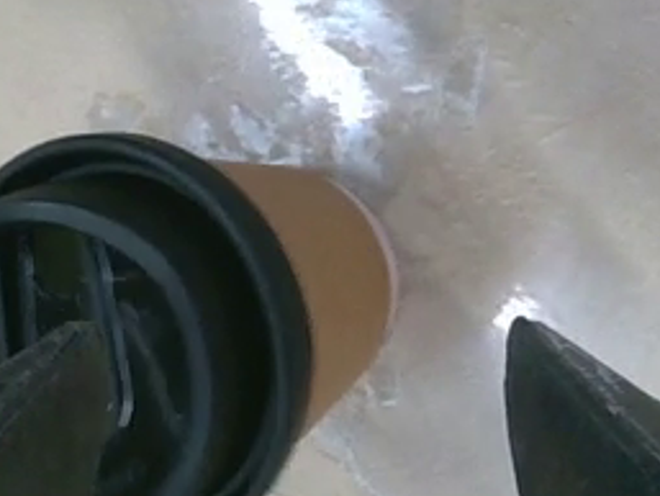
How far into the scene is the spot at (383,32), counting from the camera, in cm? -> 27cm.
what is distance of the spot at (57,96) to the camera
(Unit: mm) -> 313mm.
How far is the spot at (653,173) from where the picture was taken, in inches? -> 10in.
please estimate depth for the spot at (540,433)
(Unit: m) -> 0.13m.
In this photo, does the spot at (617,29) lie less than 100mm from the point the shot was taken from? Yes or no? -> No.
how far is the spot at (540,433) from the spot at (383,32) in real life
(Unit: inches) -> 6in.
